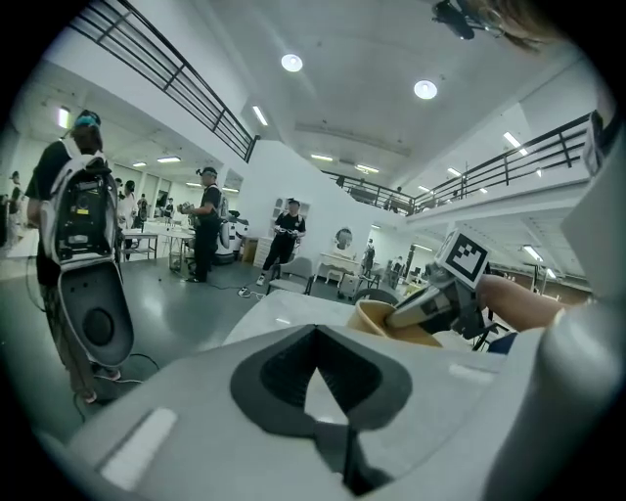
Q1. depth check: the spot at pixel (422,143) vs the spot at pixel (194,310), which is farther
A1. The spot at pixel (422,143).

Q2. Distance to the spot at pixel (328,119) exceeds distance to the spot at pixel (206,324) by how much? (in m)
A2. About 3.46 m.

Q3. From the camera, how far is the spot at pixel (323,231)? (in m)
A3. About 3.69 m.

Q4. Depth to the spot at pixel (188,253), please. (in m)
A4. About 2.40 m.

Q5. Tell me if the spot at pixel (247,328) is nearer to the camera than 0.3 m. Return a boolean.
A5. False

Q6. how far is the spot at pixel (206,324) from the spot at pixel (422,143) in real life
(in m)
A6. About 7.39 m.

